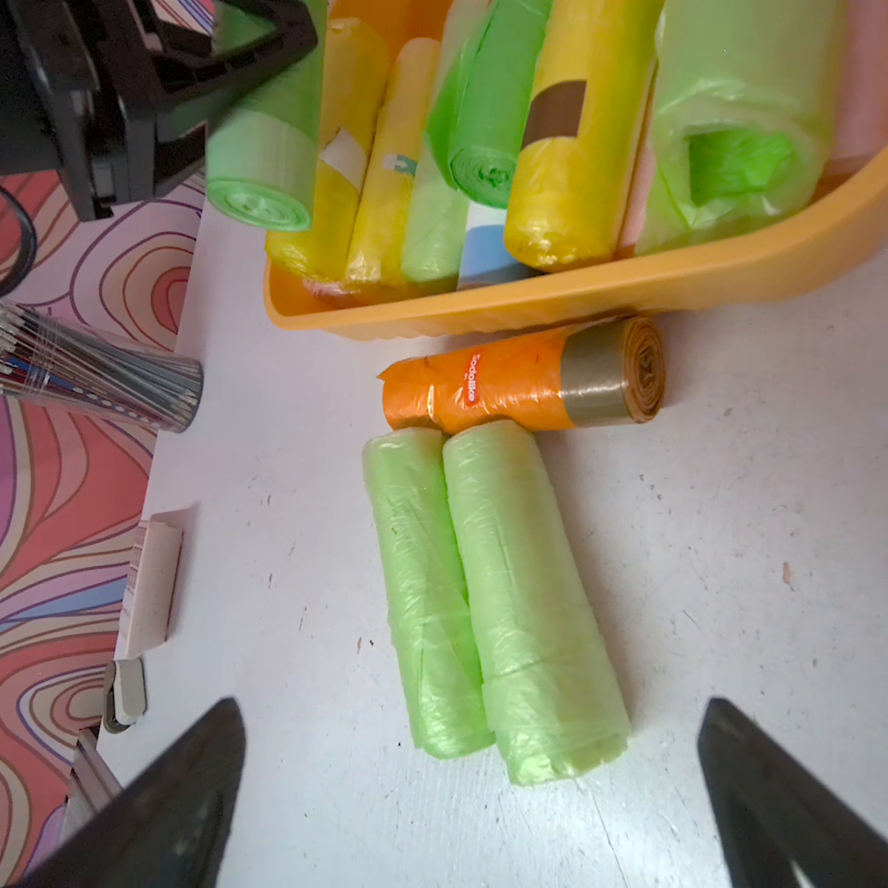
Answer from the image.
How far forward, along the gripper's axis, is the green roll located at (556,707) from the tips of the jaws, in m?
0.064 m or so.

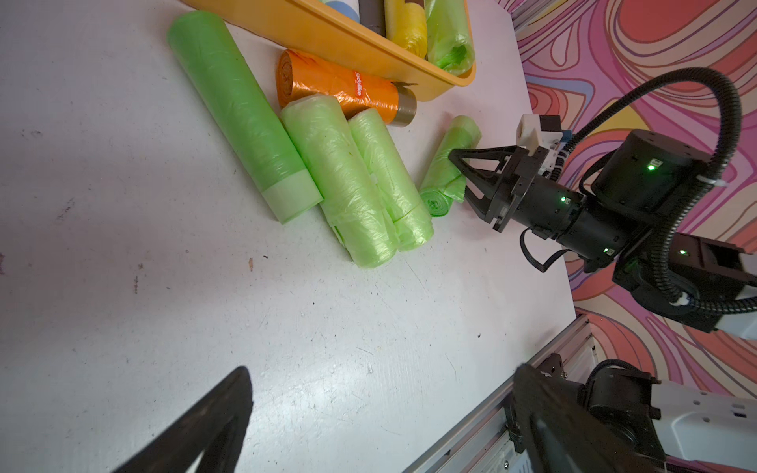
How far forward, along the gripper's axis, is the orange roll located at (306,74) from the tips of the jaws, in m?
0.193 m or so.

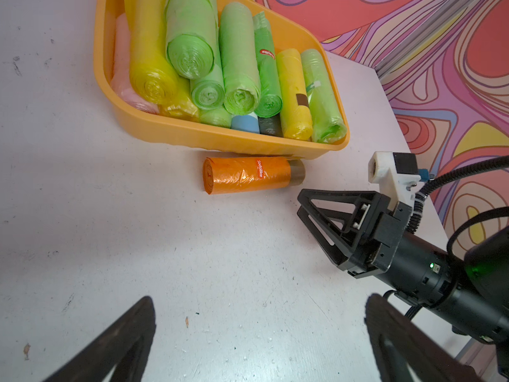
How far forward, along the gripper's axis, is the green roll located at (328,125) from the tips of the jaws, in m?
0.258 m or so.

